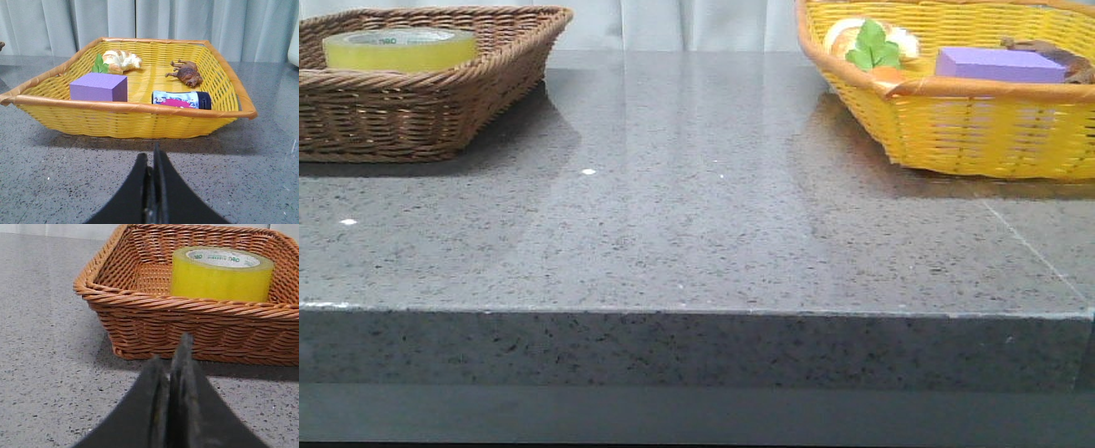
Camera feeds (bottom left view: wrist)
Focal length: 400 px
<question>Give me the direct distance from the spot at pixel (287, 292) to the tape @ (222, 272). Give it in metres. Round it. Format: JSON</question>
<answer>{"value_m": 0.11}</answer>
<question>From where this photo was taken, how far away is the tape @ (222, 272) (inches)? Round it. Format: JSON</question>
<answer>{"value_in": 15}</answer>
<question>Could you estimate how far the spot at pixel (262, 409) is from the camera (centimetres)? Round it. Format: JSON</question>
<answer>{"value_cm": 29}</answer>
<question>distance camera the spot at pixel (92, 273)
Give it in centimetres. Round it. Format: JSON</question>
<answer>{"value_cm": 34}</answer>
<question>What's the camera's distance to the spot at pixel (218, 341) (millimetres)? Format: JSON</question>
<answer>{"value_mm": 316}</answer>
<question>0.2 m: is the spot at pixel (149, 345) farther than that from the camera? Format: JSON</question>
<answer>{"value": true}</answer>
